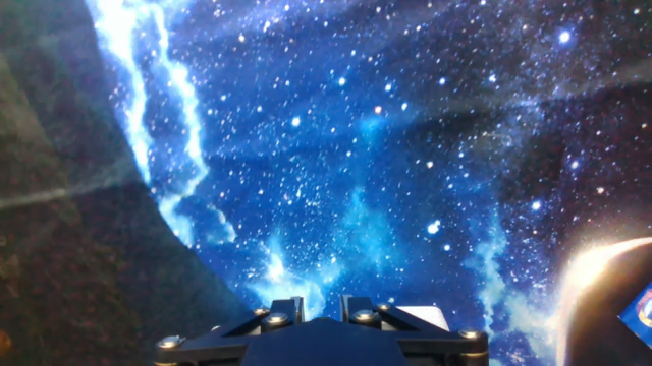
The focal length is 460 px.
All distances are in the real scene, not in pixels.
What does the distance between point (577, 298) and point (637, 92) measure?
0.148 meters

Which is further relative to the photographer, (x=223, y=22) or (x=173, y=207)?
(x=173, y=207)

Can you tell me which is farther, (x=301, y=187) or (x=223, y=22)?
(x=301, y=187)

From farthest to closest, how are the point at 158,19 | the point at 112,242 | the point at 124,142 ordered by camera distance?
the point at 112,242, the point at 124,142, the point at 158,19

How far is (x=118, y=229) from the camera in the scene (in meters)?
0.314

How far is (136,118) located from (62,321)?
166mm

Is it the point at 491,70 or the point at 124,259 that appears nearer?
the point at 491,70

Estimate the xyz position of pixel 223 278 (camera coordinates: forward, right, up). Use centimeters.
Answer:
(32.7, -7.5, -7.1)

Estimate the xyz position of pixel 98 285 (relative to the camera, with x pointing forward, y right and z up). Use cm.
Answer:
(32.7, -16.3, -7.5)

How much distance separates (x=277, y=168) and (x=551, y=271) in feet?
0.663

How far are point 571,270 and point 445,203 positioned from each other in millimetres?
103

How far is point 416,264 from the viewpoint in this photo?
1.068 ft

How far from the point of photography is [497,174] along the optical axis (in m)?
0.299

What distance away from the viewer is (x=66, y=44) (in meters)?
0.275

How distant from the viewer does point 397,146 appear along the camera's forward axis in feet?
0.975

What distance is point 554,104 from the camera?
0.941 feet

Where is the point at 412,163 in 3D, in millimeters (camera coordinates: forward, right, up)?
(301, 55, 10)

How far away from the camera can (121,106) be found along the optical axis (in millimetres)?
287

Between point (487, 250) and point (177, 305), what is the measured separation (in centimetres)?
22.3

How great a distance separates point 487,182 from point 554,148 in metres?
0.046

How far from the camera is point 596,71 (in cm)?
28.3

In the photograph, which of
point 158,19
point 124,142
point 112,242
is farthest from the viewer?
point 112,242

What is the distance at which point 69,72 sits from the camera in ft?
0.920
